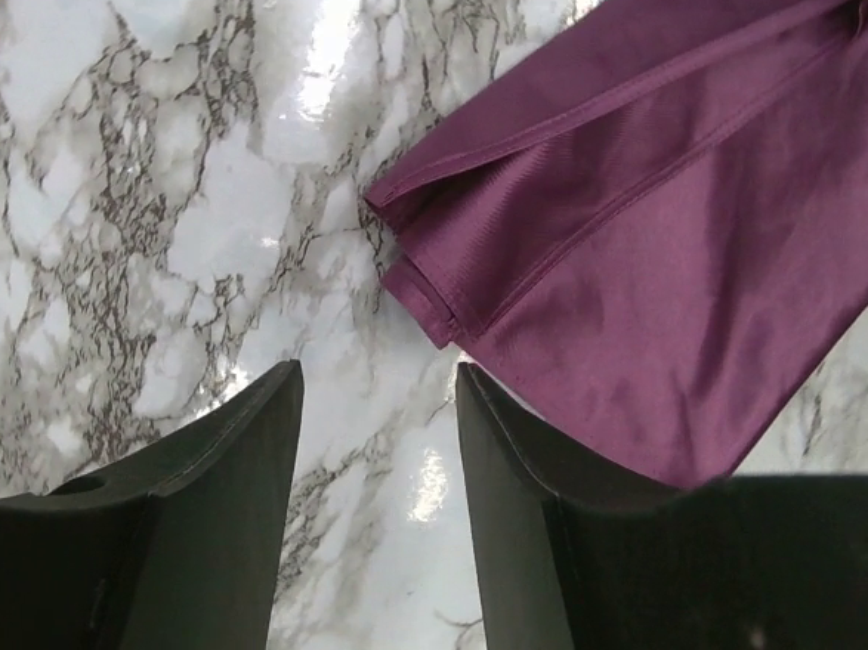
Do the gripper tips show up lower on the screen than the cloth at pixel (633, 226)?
Yes.

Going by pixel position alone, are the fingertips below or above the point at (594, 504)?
Above.

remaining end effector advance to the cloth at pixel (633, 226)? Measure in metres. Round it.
0.11m.

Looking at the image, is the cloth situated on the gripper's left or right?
Right.

